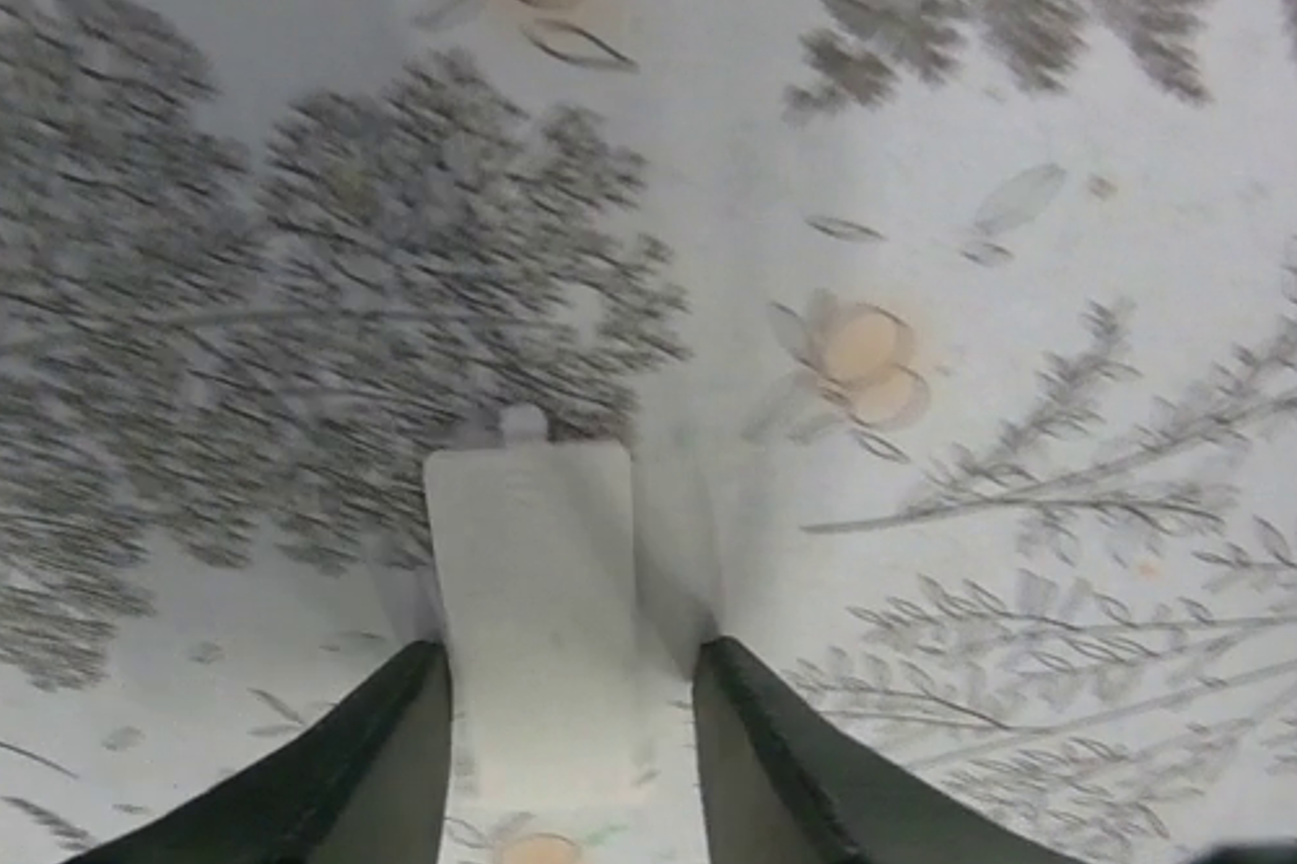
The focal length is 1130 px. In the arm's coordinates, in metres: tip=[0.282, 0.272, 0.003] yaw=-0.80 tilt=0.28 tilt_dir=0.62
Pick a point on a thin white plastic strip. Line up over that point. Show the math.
Thin white plastic strip: pixel (533, 525)
Spot straight below the gripper: (572, 657)
Offset right in the image ≈ -0.005 m
Offset up in the image ≈ 0.023 m
Image right, in the arm's axes = (cos(yaw), sin(yaw)) = (cos(-0.80), sin(-0.80)) = (0.697, -0.717)
Image up, in the arm's axes = (-sin(yaw), cos(yaw)) = (0.717, 0.697)
Move = offset right * image right + offset up * image up = -0.005 * (0.697, -0.717) + 0.023 * (0.717, 0.697) = (0.013, 0.020) m
New position = tip + move = (0.282, 0.272) + (0.013, 0.020) = (0.295, 0.292) m
Distance to move = sqrt(0.013^2 + 0.020^2) = 0.024 m
Lined up to begin with (within 0.02 m)? 0.024 >= 0.02, so no
